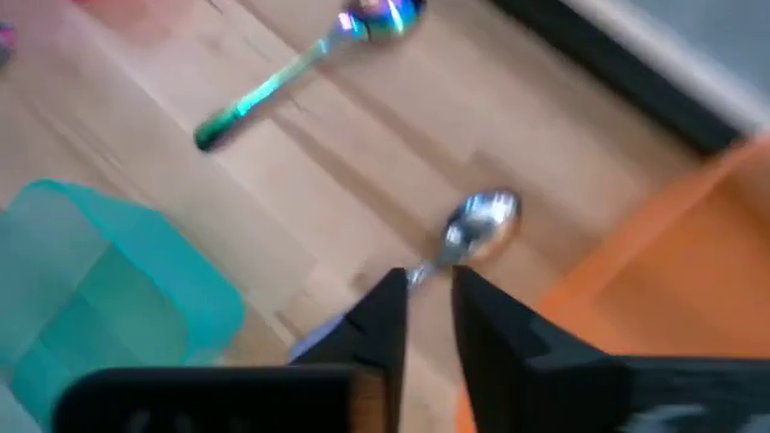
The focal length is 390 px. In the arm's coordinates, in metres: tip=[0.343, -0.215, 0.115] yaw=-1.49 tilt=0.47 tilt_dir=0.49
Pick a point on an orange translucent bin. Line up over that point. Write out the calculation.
Orange translucent bin: pixel (664, 295)
Spot straight below the gripper: (451, 261)
Offset right in the picture ≈ 0.114 m
Offset up in the picture ≈ -0.017 m
Picture right, in the arm's axes = (cos(yaw), sin(yaw)) = (cos(-1.49), sin(-1.49)) = (0.081, -0.997)
Picture up, in the arm's axes = (-sin(yaw), cos(yaw)) = (0.997, 0.081)
Move = offset right * picture right + offset up * picture up = 0.114 * (0.081, -0.997) + (-0.017) * (0.997, 0.081) = (-0.008, -0.115) m
New position = tip + move = (0.343, -0.215) + (-0.008, -0.115) = (0.335, -0.330) m
Distance to move = sqrt((-0.008)^2 + (-0.115)^2) = 0.115 m
Lined up before the move (within 0.02 m)? 0.115 >= 0.02, so no
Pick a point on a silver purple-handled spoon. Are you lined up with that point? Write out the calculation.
Silver purple-handled spoon: pixel (483, 223)
Spot straight below the gripper: (451, 261)
Offset right in the picture ≈ 0.018 m
Offset up in the picture ≈ 0.023 m
Picture right, in the arm's axes = (cos(yaw), sin(yaw)) = (cos(-1.49), sin(-1.49)) = (0.081, -0.997)
Picture up, in the arm's axes = (-sin(yaw), cos(yaw)) = (0.997, 0.081)
Move = offset right * picture right + offset up * picture up = 0.018 * (0.081, -0.997) + 0.023 * (0.997, 0.081) = (0.024, -0.016) m
New position = tip + move = (0.343, -0.215) + (0.024, -0.016) = (0.367, -0.231) m
Distance to move = sqrt(0.024^2 + (-0.016)^2) = 0.029 m
Lined up (within 0.02 m)? 0.029 >= 0.02, so no
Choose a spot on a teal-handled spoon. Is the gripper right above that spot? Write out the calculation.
Teal-handled spoon: pixel (373, 19)
Spot straight below the gripper: (451, 261)
Offset right in the picture ≈ -0.044 m
Offset up in the picture ≈ 0.143 m
Picture right, in the arm's axes = (cos(yaw), sin(yaw)) = (cos(-1.49), sin(-1.49)) = (0.081, -0.997)
Picture up, in the arm's axes = (-sin(yaw), cos(yaw)) = (0.997, 0.081)
Move = offset right * picture right + offset up * picture up = -0.044 * (0.081, -0.997) + 0.143 * (0.997, 0.081) = (0.139, 0.055) m
New position = tip + move = (0.343, -0.215) + (0.139, 0.055) = (0.482, -0.160) m
Distance to move = sqrt(0.139^2 + 0.055^2) = 0.149 m
Lined up (within 0.02 m)? 0.149 >= 0.02, so no
